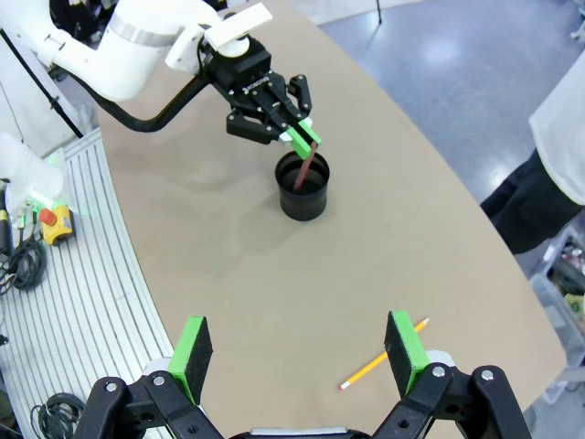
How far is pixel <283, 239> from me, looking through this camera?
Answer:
22.1 in
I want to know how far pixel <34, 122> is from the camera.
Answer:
58.4 in
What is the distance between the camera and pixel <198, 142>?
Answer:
25.3 in
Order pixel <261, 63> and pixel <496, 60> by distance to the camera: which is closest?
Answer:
pixel <261, 63>
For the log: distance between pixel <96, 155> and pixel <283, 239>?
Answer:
24.9 in
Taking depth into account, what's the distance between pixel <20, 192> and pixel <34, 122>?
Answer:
51.5 in
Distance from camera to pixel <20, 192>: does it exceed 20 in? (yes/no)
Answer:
yes
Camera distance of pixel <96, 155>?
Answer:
31.9 in
